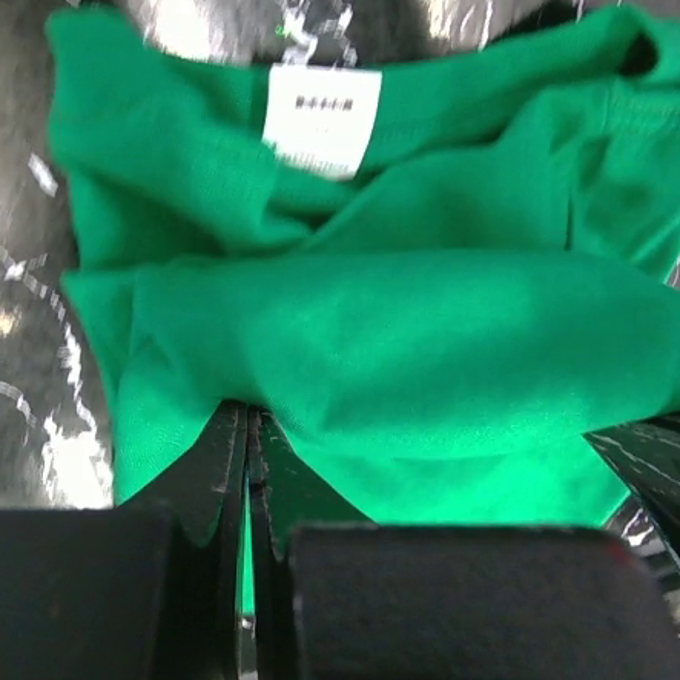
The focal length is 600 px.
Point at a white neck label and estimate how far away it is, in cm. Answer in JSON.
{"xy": [321, 111], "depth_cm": 15.4}
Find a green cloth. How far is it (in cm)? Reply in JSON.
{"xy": [444, 313], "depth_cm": 15.3}
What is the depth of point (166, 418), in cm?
16.1
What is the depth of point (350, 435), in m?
0.142
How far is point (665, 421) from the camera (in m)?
0.168
